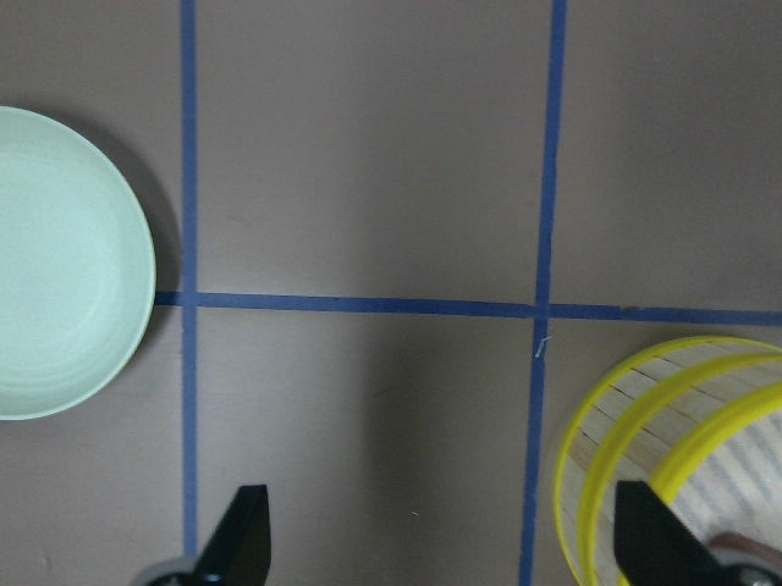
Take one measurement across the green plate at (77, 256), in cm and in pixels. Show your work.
Physical size ~ 17.4 cm
Edge pixels: (77, 134), (77, 403)
Apparent size = 403 - 134 = 269 px
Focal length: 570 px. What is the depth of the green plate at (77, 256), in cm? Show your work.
Distance from the camera = focal length * physical size / apparent size = 570 * 17.4 / 269 = 36.9 cm
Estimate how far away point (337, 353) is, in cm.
39.5
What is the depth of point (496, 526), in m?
0.406
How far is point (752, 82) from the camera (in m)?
0.382
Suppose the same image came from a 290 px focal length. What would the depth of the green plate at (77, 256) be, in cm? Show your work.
Distance from the camera = focal length * physical size / apparent size = 290 * 17.4 / 269 = 18.8 cm
